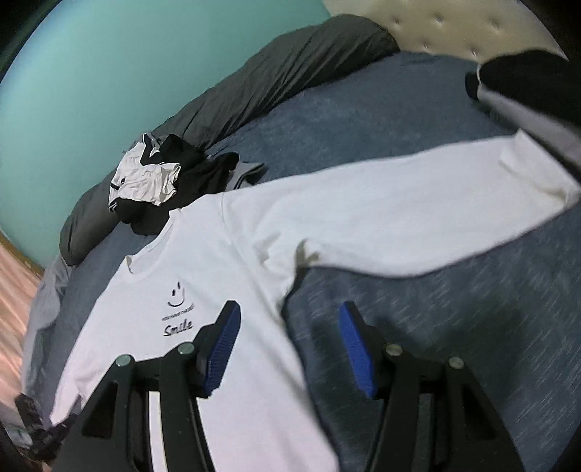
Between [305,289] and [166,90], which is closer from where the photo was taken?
[305,289]

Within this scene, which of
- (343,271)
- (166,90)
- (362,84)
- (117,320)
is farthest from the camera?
(166,90)

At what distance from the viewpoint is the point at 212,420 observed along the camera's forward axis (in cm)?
13.7

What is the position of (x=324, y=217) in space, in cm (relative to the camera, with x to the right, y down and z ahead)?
(3.3, -3.1, 21.1)

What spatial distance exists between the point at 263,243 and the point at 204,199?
14.4 cm

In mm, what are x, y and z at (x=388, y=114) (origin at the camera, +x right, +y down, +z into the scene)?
(158, -219, 287)

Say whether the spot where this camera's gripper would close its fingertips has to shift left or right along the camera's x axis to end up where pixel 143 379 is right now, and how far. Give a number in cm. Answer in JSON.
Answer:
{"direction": "left", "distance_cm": 5.6}

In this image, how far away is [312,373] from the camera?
5.54 inches

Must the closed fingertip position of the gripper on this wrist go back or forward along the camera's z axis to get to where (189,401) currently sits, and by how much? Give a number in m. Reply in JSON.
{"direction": "back", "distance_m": 0.079}

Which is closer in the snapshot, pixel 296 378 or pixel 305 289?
pixel 296 378

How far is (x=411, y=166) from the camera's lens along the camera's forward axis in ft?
0.645

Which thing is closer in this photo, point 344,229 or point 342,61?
point 344,229

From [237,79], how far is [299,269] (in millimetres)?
677

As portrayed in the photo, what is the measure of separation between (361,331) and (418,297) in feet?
0.248

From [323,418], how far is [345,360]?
44mm

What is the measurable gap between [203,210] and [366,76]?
515mm

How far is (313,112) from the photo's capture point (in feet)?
1.406

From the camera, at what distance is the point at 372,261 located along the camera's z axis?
15.8cm

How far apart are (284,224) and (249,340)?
12.0 cm

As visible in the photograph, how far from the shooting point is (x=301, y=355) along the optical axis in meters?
0.153

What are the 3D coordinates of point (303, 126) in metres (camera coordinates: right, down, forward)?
(0.027, -0.253, 0.405)

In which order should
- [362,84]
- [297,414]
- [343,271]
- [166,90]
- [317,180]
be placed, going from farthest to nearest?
[166,90] > [362,84] > [317,180] > [343,271] > [297,414]

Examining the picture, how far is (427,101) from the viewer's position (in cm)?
25.5

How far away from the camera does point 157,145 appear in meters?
0.569

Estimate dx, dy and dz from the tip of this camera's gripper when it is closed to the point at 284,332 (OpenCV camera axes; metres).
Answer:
(-0.006, 0.028, 0.039)

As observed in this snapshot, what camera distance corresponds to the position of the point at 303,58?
1.513 ft

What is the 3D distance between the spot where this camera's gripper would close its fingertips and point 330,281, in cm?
5.9
